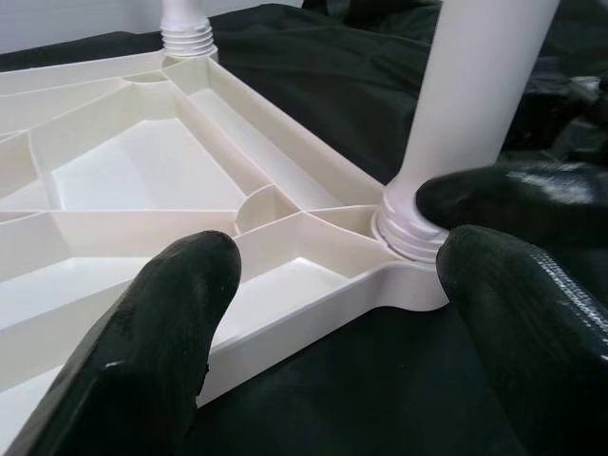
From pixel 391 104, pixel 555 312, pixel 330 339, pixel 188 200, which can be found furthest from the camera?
pixel 391 104

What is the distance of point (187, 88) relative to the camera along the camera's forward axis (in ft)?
1.098

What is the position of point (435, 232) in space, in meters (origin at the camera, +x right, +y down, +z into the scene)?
(0.050, 0.002, 0.151)

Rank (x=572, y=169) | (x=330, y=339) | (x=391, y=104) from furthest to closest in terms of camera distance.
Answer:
(x=391, y=104) → (x=330, y=339) → (x=572, y=169)

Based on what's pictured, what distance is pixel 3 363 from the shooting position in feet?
0.447

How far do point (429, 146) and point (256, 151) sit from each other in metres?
0.149

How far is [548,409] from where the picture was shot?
0.062 meters

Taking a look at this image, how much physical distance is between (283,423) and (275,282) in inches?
2.32

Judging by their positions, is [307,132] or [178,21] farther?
[178,21]

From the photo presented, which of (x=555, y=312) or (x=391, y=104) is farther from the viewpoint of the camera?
(x=391, y=104)

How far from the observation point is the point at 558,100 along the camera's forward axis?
0.173 m

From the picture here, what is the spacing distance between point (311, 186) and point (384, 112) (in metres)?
0.123

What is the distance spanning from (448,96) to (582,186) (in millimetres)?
51

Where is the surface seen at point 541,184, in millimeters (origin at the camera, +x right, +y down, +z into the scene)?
(72, -13, 119)

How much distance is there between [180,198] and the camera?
223 millimetres

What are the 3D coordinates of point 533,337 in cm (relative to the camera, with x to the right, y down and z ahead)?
(3.8, 1.8, 6.5)

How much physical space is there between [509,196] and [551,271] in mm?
62

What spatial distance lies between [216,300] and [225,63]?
0.362 m

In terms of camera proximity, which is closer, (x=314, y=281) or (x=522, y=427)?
(x=522, y=427)

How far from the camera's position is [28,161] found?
235 mm

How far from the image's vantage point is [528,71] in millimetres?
129

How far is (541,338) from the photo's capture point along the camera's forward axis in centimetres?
6.3

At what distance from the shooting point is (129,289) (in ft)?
0.228
